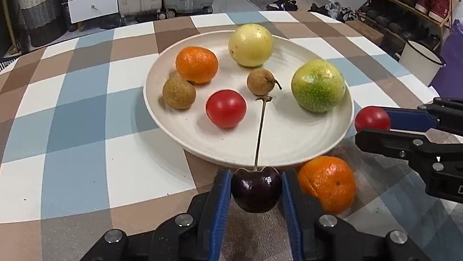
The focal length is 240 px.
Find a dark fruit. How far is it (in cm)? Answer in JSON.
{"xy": [257, 191], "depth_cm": 11.5}
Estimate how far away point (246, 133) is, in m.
0.23
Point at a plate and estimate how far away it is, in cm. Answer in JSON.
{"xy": [297, 135], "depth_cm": 24.1}
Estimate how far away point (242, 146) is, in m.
0.22
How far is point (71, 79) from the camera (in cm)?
25.4
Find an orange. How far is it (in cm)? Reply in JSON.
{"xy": [327, 179], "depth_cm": 16.5}
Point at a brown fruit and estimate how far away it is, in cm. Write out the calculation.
Position in the image: (178, 92)
Endpoints: (164, 83), (192, 103)
Size in pixels = √((192 - 164)² + (103 - 83)²) = 34 px
Physical size ≈ 3.5 cm
Depth = focal length × physical size / size in pixels = 240 × 3.5 / 34 = 24.7 cm
